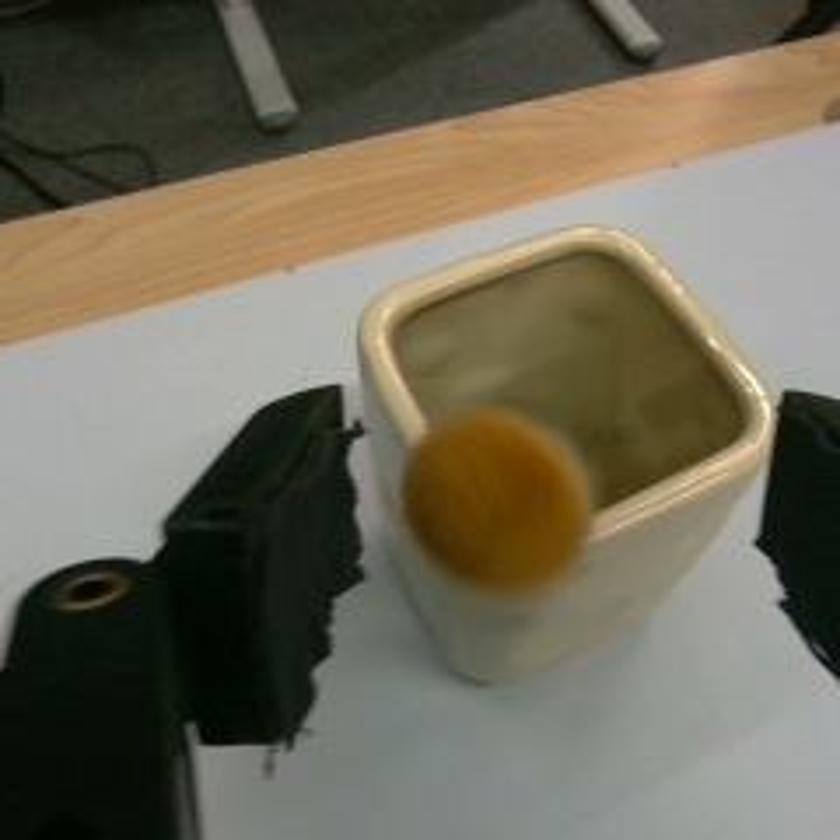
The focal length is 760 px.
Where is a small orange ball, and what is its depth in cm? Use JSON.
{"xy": [495, 491], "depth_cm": 10.9}
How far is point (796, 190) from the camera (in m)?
0.374
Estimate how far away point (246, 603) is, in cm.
7.3
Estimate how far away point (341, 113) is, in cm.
132.0
